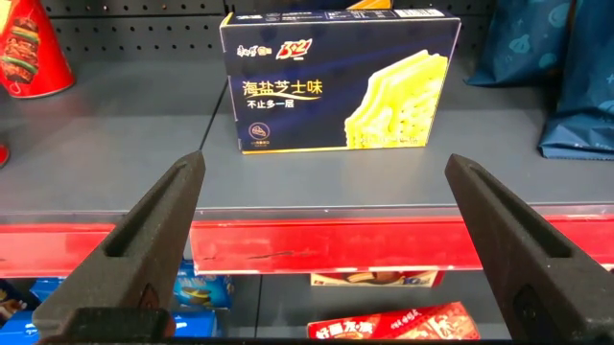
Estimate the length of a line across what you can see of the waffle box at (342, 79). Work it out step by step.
Physical size ~ 16.8 cm
Edge pixels: (228, 83), (445, 77)
Size in pixels = sqrt((445 - 228)**2 + (83 - 77)**2) = 217 px
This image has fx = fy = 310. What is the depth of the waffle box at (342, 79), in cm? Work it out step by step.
Depth = focal length * physical size / size in pixels = 310 * 16.8 / 217 = 24.0 cm
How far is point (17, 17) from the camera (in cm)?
31.0
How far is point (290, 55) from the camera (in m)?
0.23
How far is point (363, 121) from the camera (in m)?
0.27
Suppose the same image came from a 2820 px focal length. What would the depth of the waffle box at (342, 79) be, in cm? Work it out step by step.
Depth = focal length * physical size / size in pixels = 2820 * 16.8 / 217 = 218.3 cm
